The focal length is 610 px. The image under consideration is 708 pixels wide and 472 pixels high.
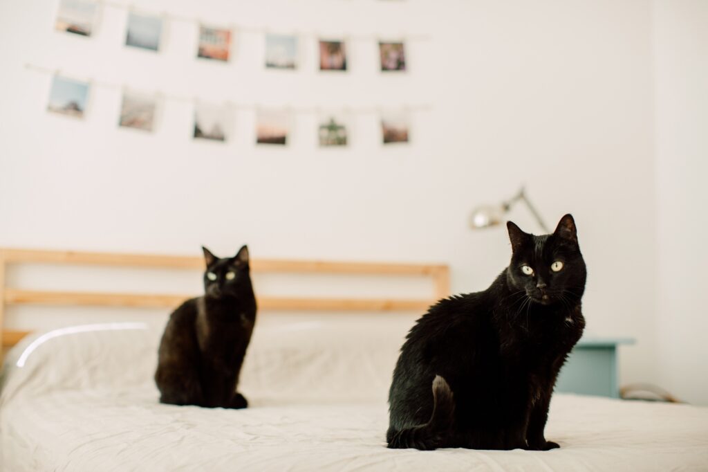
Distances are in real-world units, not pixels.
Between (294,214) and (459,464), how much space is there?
2.12m

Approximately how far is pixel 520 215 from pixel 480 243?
0.25 metres

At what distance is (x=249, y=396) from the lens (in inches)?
86.0

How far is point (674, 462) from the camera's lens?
98 centimetres

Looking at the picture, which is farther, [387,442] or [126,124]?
[126,124]

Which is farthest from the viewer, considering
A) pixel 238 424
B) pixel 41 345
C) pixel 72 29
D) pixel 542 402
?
pixel 72 29

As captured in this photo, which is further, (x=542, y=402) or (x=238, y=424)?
(x=238, y=424)

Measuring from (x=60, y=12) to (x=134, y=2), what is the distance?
33 centimetres

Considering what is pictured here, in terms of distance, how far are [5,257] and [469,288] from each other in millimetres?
2080

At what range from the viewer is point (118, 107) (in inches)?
111

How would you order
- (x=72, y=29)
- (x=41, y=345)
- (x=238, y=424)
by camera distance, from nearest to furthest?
(x=238, y=424), (x=41, y=345), (x=72, y=29)

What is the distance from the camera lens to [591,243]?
3.07 m

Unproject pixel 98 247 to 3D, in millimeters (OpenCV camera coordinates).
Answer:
(-1131, 50, 2705)

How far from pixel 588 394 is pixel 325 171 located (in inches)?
61.4

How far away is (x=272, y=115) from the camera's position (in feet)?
9.81

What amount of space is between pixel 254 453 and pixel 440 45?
102 inches

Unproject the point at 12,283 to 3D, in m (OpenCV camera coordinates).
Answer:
(-1.44, 0.20, 2.57)

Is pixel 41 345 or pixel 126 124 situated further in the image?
pixel 126 124

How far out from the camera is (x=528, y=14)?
3.21m

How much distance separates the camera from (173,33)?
9.59ft

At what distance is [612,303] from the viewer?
3.05m

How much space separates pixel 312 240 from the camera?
2.96 m

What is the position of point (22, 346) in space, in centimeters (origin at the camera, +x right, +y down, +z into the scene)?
(-122, 41, 225)
